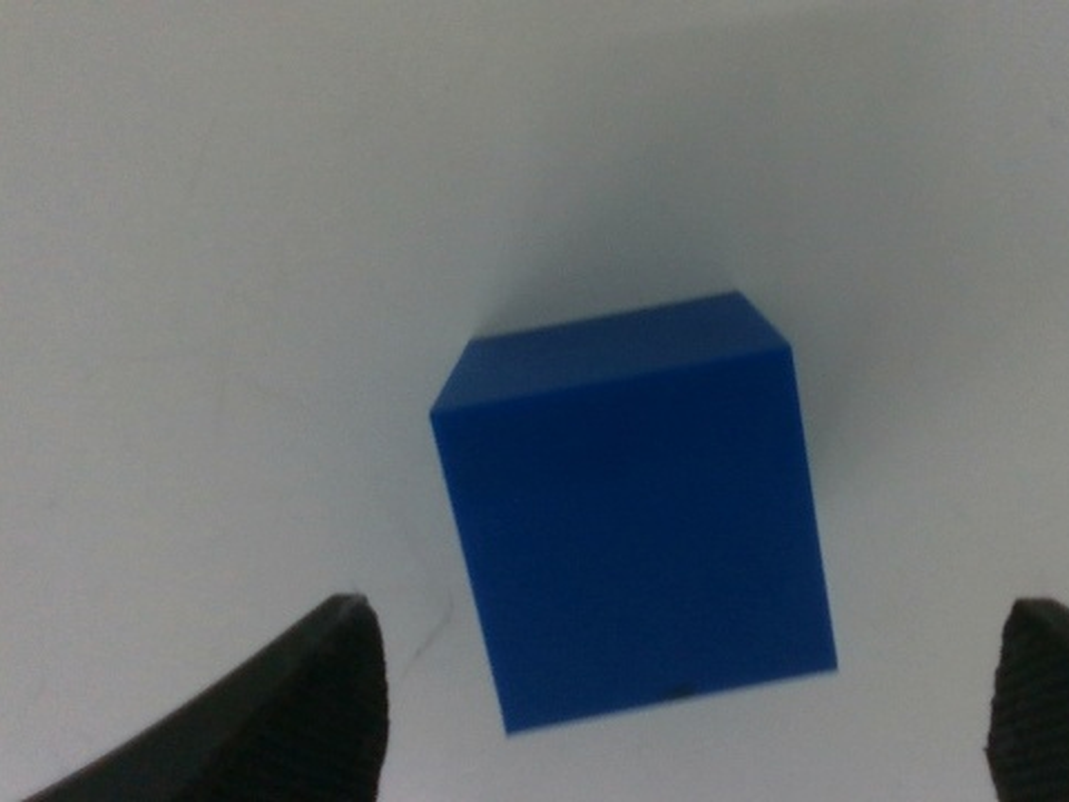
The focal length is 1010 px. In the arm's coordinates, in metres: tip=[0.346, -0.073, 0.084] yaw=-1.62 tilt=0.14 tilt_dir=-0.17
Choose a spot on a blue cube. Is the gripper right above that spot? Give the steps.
Blue cube: at (618, 422)
Going straight down, the gripper lands at: (683, 580)
Error right in the image ≈ -0.009 m
Error up in the image ≈ 0.024 m
Image right, in the arm's axes = (cos(yaw), sin(yaw)) = (cos(-1.62), sin(-1.62)) = (-0.049, -0.999)
Image up, in the arm's axes = (-sin(yaw), cos(yaw)) = (0.999, -0.049)
Move = error right × image right + error up × image up = -0.009 × (-0.049, -0.999) + 0.024 × (0.999, -0.049) = (0.024, 0.008) m
Target = tip + move = (0.346, -0.073) + (0.024, 0.008) = (0.370, -0.065) m
Distance to move = √(0.024² + 0.008²) = 0.025 m
Lined up (within 0.02 m)? 0.025 ≥ 0.02, so no
